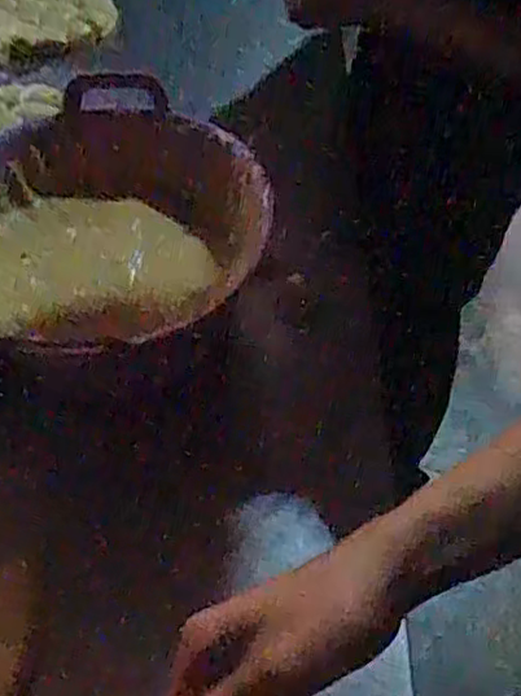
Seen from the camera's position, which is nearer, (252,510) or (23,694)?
(23,694)

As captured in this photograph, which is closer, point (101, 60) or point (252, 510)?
point (252, 510)

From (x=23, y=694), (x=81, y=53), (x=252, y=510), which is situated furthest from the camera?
(x=81, y=53)

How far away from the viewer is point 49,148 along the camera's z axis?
718mm

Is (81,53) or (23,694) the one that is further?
(81,53)

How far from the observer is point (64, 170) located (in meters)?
0.709

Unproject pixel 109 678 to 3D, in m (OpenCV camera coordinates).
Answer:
(-0.108, 0.235, 0.517)

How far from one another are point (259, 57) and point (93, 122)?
0.207m

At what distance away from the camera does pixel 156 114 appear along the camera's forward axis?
719 millimetres

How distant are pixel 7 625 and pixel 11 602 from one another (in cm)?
1.8

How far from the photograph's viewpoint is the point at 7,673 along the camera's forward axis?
1.649ft

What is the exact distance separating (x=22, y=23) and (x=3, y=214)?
375mm

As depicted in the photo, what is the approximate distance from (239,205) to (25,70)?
1.358 ft

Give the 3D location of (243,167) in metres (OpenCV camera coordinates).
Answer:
(-0.016, -0.153, 0.667)

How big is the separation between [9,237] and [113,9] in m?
0.413

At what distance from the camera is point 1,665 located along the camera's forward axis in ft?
1.654

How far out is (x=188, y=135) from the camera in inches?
28.97

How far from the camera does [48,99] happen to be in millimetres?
852

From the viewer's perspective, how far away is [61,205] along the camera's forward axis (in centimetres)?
69.4

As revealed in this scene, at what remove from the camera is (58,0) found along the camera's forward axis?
949 millimetres

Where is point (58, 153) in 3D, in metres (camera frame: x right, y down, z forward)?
(-0.191, -0.182, 0.732)

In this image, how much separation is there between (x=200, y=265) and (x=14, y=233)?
0.164 meters

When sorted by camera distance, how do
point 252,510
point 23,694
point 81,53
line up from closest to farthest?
point 23,694, point 252,510, point 81,53
